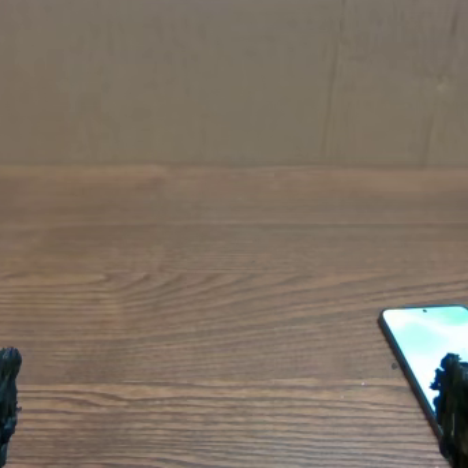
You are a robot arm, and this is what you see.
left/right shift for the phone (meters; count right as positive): 0.150
